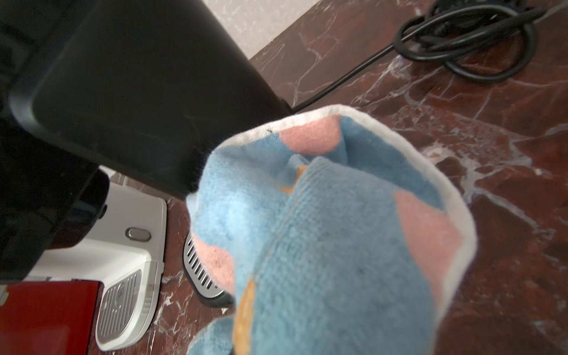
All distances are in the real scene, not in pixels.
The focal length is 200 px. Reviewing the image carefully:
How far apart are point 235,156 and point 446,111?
0.617ft

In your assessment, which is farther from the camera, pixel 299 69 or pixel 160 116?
pixel 299 69

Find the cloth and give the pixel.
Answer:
(322, 245)

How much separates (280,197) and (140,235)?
1.016 ft

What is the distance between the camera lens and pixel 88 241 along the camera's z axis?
24.2cm

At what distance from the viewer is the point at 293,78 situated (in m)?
0.303

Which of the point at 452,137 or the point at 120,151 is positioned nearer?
the point at 120,151

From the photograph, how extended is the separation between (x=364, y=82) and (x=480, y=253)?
0.181 meters

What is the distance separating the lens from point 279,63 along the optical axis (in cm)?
33.8

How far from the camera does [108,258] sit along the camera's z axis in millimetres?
276

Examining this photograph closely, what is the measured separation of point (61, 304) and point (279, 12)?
0.618 m

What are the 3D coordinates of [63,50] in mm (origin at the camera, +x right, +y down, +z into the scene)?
(-74, -41, 69)

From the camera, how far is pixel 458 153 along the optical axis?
0.154m

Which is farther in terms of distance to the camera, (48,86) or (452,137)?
(452,137)

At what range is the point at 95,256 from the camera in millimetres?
265

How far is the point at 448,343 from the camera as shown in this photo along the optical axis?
0.121 metres

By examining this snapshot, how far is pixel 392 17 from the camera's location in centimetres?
24.2

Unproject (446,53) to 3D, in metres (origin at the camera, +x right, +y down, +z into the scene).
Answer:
(0.134, -0.093, 0.158)
